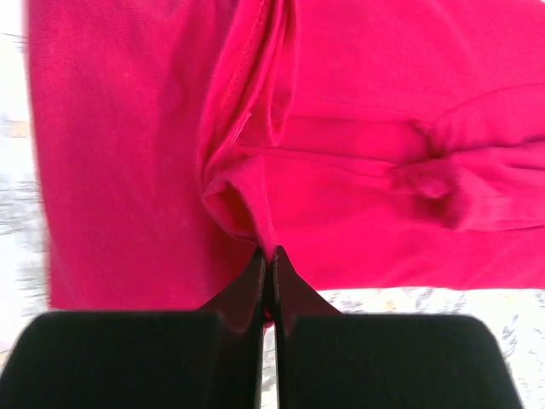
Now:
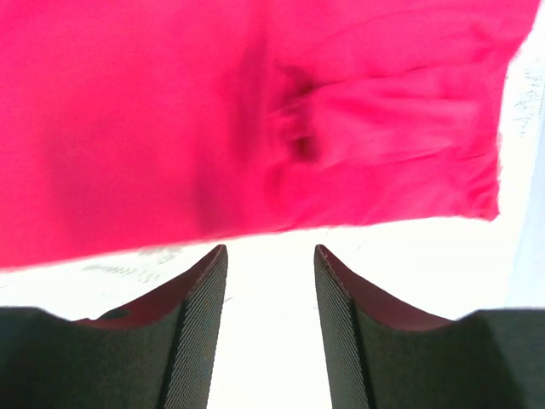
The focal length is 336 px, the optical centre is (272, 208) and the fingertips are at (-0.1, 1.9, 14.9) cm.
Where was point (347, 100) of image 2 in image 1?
[480, 166]
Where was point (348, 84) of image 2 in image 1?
[479, 152]
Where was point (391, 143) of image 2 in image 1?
[507, 211]
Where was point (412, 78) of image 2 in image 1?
[534, 150]
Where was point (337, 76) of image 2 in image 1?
[463, 142]
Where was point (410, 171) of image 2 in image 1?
[519, 240]
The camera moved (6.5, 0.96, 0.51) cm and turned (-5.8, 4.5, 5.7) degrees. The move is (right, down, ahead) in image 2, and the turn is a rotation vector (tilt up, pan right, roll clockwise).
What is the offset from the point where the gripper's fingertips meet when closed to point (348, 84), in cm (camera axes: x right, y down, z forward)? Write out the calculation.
Match in image 1: (479, 152)
Lens distortion: small
With the camera's turn undone = (479, 152) rotated by (5.8, -4.5, -5.7) degrees = (441, 101)
Disparity in x = 441 − 348 = 93 px
Pixels from centre = 441 − 272 = 169 px
Depth = (focal length × move right − pixels from centre × move ahead) / disparity = (336 × 6.5 − 169 × 0.51) / 93 = (2184 − 86.19) / 93 = 2097.81 / 93 = 22.6 cm
Right of the camera = (x − centre x) × depth / focal length = (348 − 272) × 22.6 / 336 = 5.1 cm
Down from the camera = (y − centre y) × depth / focal length = (84 − 208) × 22.6 / 336 = -8.3 cm
Offset = (right, down, depth) − fingertips = (5.1, -8.3, 22.6) − (-0.1, 1.9, 14.9) = (5.2, -10.2, 7.7) cm
Would closing now pinch that exact spot? no
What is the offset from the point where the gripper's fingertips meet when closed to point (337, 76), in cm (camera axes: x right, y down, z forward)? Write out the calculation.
Match in image 1: (463, 142)
Lens distortion: small
With the camera's turn undone = (463, 142) rotated by (5.8, -4.5, -5.7) degrees = (425, 92)
Disparity in x = 425 − 337 = 88 px
Pixels from centre = 425 − 272 = 153 px
Depth = (focal length × move right − pixels from centre × move ahead) / disparity = (336 × 6.5 − 153 × 0.51) / 88 = (2184 − 78.03) / 88 = 2105.97 / 88 = 23.9 cm
Right of the camera = (x − centre x) × depth / focal length = (337 − 272) × 23.9 / 336 = 4.6 cm
Down from the camera = (y − centre y) × depth / focal length = (76 − 208) × 23.9 / 336 = -9.4 cm
Offset = (right, down, depth) − fingertips = (4.6, -9.4, 23.9) − (-0.1, 1.9, 14.9) = (4.7, -11.3, 9.0) cm
Would closing now pinch that exact spot? no
